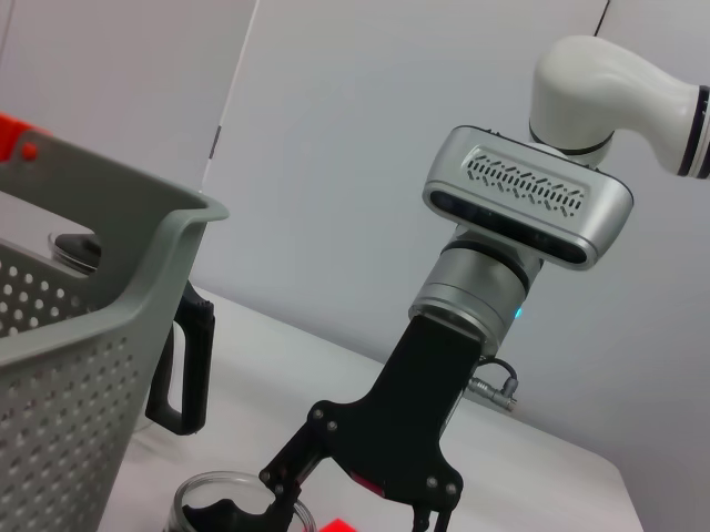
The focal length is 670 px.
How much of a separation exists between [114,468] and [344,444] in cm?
10.8

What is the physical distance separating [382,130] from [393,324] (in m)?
0.24

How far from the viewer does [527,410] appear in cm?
82.5

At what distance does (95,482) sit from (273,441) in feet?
0.86

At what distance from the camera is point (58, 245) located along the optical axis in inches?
17.32

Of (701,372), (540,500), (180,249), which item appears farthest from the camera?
(701,372)

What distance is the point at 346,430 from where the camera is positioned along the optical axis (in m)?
0.34

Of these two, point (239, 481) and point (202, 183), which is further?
point (202, 183)

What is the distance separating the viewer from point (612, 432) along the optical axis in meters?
0.81

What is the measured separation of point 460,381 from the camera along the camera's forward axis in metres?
0.36

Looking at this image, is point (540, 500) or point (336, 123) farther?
point (336, 123)

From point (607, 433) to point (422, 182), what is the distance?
0.37 m

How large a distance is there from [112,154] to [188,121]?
139mm

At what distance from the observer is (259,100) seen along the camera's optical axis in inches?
33.00

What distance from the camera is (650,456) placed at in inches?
31.51

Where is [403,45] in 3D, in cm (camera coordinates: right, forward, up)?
(6.5, 79.5, 26.3)

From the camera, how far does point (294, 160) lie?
33.11 inches

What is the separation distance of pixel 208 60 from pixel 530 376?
52.8cm

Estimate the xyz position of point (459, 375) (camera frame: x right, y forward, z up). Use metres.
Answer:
(0.059, 0.359, -0.056)

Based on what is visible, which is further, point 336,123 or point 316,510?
point 336,123

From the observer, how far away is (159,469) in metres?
0.45

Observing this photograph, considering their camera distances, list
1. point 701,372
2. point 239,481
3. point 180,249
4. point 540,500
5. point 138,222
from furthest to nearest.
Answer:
point 701,372 > point 540,500 > point 239,481 > point 138,222 > point 180,249

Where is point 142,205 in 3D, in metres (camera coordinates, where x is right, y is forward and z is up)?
(-0.100, 0.331, 0.032)
